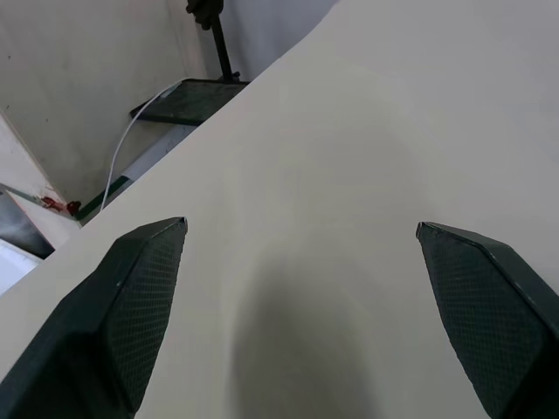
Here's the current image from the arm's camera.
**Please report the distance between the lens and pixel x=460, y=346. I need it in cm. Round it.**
8 cm

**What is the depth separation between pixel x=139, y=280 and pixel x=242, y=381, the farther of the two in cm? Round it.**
3 cm

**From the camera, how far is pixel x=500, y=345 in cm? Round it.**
7 cm

